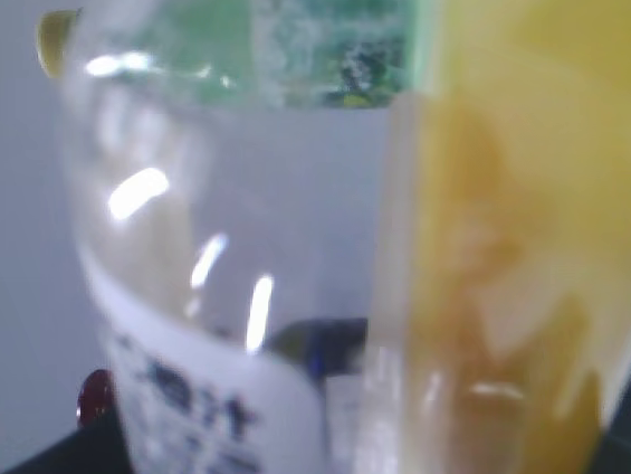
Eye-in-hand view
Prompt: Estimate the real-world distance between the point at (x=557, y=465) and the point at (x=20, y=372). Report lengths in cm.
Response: 30.5 cm.

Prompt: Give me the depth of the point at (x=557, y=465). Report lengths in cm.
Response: 7.0 cm.

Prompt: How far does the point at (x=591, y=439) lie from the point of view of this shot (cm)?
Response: 7.7 cm.

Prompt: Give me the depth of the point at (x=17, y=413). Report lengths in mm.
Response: 303 mm.

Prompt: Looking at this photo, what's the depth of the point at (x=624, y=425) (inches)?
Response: 9.1 in.

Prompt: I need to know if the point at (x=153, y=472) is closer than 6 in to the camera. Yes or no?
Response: Yes.

